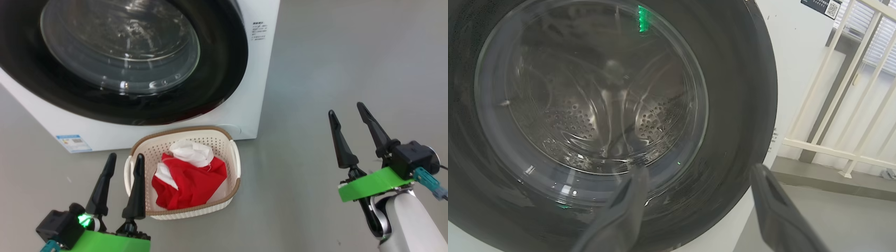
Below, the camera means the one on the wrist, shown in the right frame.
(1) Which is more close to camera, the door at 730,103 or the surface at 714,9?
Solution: surface at 714,9
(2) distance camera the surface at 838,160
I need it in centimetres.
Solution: 156.8
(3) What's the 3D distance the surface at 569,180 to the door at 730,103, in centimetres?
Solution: 28.4
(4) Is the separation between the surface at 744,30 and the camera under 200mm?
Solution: no
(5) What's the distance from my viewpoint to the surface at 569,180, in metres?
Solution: 0.426
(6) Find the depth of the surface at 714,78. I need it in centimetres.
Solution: 36.7
